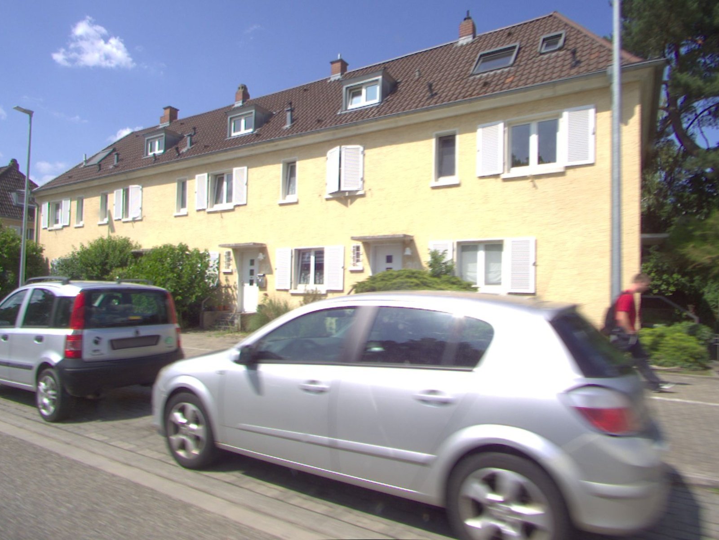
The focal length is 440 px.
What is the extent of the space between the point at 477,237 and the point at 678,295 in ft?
43.0

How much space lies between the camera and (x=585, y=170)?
10.2 meters

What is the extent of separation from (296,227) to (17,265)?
630 inches

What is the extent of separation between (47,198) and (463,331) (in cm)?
2776

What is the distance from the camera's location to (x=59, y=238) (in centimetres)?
2310

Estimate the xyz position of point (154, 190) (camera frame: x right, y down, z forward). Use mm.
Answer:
(-8654, -3234, 18994)

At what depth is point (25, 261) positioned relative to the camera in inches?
749

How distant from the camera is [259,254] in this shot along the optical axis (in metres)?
15.6

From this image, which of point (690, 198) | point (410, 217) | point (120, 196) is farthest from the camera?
point (120, 196)

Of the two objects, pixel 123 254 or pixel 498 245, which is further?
pixel 123 254

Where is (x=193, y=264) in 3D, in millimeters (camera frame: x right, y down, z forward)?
(-5440, -178, 14645)

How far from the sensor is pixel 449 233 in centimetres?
1188

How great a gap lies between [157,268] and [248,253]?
3.08 metres

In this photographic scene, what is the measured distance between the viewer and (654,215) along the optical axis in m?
21.0

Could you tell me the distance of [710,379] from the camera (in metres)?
6.93

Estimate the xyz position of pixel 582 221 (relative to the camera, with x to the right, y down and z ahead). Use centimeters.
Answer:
(521, -109, 1020)

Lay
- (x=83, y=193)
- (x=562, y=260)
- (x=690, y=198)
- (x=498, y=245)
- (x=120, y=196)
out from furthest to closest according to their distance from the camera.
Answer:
1. (x=83, y=193)
2. (x=120, y=196)
3. (x=690, y=198)
4. (x=498, y=245)
5. (x=562, y=260)

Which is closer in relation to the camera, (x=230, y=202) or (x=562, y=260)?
(x=562, y=260)

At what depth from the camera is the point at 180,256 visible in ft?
49.8

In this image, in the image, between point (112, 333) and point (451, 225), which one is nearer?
point (112, 333)

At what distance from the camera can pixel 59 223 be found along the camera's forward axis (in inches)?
928

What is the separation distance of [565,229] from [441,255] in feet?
10.3

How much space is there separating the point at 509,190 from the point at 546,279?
2338 millimetres
